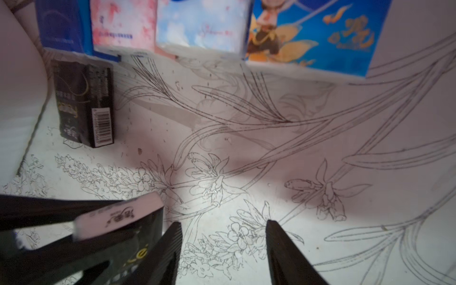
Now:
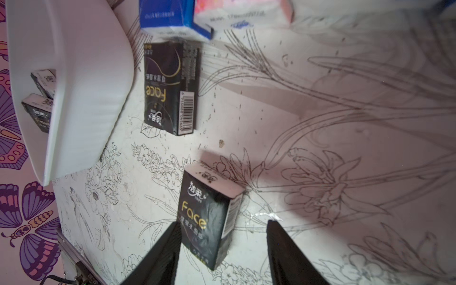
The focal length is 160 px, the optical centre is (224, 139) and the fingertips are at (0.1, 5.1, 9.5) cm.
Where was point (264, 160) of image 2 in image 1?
[172, 163]
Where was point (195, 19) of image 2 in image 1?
[95, 48]
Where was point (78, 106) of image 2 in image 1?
out of view
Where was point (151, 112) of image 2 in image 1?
[66, 126]
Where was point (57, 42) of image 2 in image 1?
out of view
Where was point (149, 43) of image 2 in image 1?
[56, 61]
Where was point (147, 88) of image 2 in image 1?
[59, 104]
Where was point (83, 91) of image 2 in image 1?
out of view
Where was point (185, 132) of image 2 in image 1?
[103, 143]
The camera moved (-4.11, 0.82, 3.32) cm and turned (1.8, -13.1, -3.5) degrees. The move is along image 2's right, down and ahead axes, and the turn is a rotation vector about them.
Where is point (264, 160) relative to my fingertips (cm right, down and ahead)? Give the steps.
Match in image 1: (172, 163)
Lens distortion: small
With the camera's turn undone = (172, 163) rotated by (-1.8, 13.1, 3.5) degrees = (209, 165)
Shift in x = 209 - 264 = -55 px
Pixels from centre = 209 - 224 = -15 px
Depth = (focal length × move right - pixels from centre × move ahead) / shift = (160 × (-4.11) - (-15) × 3.32) / (-55) = (-657.6 - (-49.8)) / (-55) = -607.8 / (-55) = 11.1 cm
Right of the camera ≈ 2.8 cm
Down from the camera ≈ 1.3 cm
Offset = (right, down, depth) - fingertips = (2.8, 1.3, 11.1) - (0.1, 5.1, 9.5) = (2.7, -3.8, 1.6) cm
If I closed now, would that point be between the fingertips? no
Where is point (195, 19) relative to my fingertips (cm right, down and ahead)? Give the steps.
Match in image 1: (95, 48)
Lens distortion: small
With the camera's turn undone = (95, 48) rotated by (-1.8, 13.1, 3.5) degrees = (153, 60)
Shift in x = 153 - 195 = -42 px
Pixels from centre = 153 - 224 = -71 px
Depth = (focal length × move right - pixels from centre × move ahead) / shift = (160 × (-4.11) - (-71) × 3.32) / (-42) = (-657.6 - (-235.72)) / (-42) = -421.88 / (-42) = 10.0 cm
Right of the camera ≈ -1.8 cm
Down from the camera ≈ -7.0 cm
Offset = (right, down, depth) - fingertips = (-1.8, -7.0, 10.0) - (0.1, 5.1, 9.5) = (-1.9, -12.1, 0.5) cm
If I closed now, would that point be between the fingertips? no
